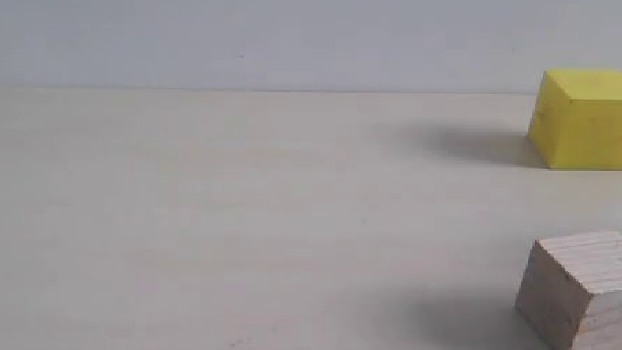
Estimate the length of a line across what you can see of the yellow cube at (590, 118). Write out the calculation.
Physical size ≈ 7.7 cm
Edges: (590, 70), (590, 168)
Apparent size = 168 − 70 = 98 px
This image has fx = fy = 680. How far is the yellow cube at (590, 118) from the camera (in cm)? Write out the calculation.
Distance = focal length × physical size ÷ apparent size = 680 × 7.7 ÷ 98 = 53.4 cm
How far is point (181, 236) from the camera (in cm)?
46.4
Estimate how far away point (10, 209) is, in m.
0.492
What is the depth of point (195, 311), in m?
0.402
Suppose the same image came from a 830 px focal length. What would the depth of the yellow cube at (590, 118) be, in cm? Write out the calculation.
Distance = focal length × physical size ÷ apparent size = 830 × 7.7 ÷ 98 = 65.2 cm
